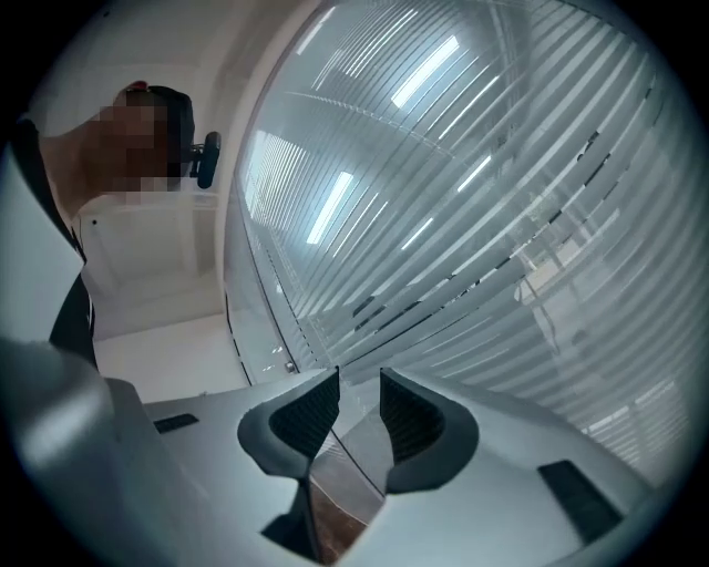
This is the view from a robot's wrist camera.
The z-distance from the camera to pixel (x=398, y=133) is 168 mm.
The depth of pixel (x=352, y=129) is 210 mm.
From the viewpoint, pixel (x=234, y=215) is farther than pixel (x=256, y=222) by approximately 218 mm.
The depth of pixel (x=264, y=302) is 494 mm.
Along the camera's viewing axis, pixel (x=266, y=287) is 473 mm out.
